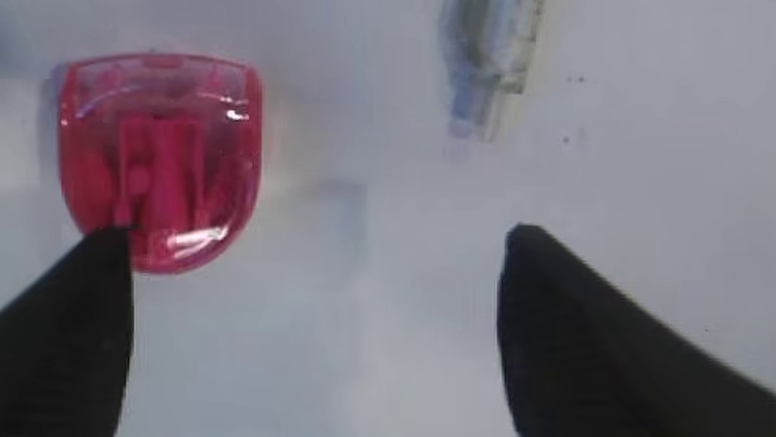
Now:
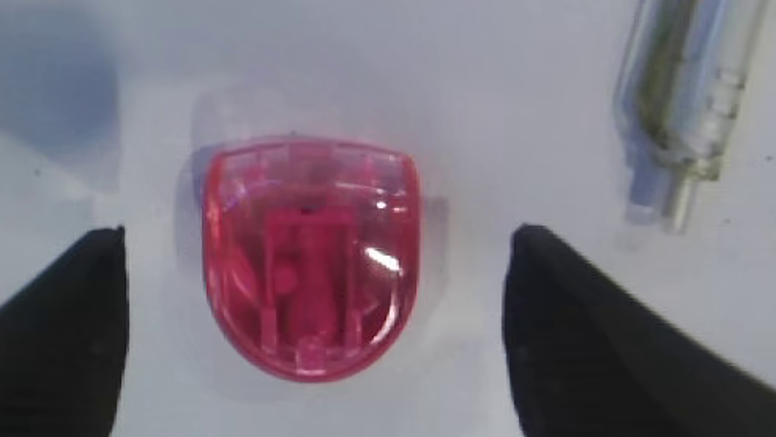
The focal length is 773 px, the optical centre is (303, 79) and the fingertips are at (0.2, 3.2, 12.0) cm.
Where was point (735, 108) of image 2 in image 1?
[535, 31]
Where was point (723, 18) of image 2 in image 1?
out of view
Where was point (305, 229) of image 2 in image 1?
[157, 133]
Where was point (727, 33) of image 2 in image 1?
out of view
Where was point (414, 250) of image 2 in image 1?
[256, 153]
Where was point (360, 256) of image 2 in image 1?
[208, 157]
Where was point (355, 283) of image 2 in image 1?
[204, 181]
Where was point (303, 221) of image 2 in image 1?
[155, 126]
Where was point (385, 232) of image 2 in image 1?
[231, 136]
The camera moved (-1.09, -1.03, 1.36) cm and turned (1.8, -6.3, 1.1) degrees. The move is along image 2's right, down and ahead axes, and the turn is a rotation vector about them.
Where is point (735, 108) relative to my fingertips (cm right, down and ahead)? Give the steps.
Match in image 1: (535, 31)
Lens distortion: small
Without the rotation = (535, 31) rotated by (-1.8, 6.3, -1.1) degrees = (630, 48)
Disparity in x = 630 - 735 = -105 px
Pixels from centre = 630 - 303 = 327 px
Depth = (focal length · move right - pixels from centre · move ahead) / disparity = (773 · (-1.09) - 327 · 1.36) / (-105) = (-842.57 - 444.72) / (-105) = -1287.29 / (-105) = 12.3 cm
Right of the camera = (x - centre x) · depth / focal length = (735 - 303) · 12.3 / 773 = 6.9 cm
Down from the camera = (y - centre y) · depth / focal length = (108 - 79) · 12.3 / 773 = 0.5 cm
Offset = (right, down, depth) - fingertips = (6.9, 0.5, 12.3) - (0.2, 3.2, 12.0) = (6.7, -2.7, 0.3) cm
Between the fingers? no
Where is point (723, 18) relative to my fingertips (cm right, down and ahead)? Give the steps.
Match in image 1: out of view, so can't triangulate
Depth ≈ 12.3 cm
Right of the camera = (x - centre x) · depth / focal length = (723 - 303) · 12.3 / 773 = 6.7 cm
Down from the camera = (y - centre y) · depth / focal length = (18 - 79) · 12.3 / 773 = -1.0 cm
Offset = (right, down, depth) - fingertips = (6.7, -1.0, 12.3) - (0.2, 3.2, 12.0) = (6.5, -4.2, 0.3) cm
Between the fingers? no
